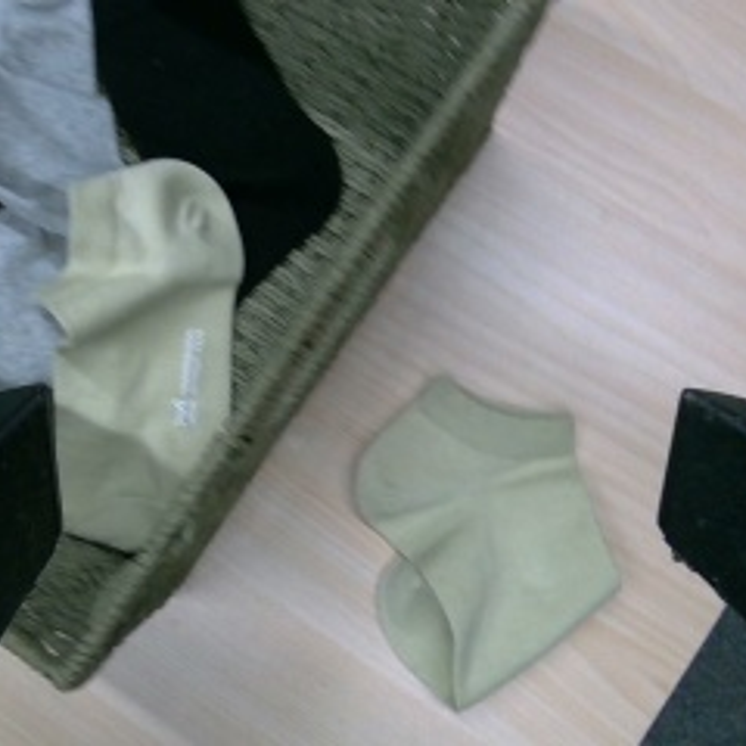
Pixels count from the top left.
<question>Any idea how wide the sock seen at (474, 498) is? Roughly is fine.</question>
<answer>9 cm</answer>
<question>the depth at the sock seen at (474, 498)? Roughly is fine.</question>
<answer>29 cm</answer>
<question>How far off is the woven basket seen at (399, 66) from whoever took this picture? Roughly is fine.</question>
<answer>30 cm</answer>
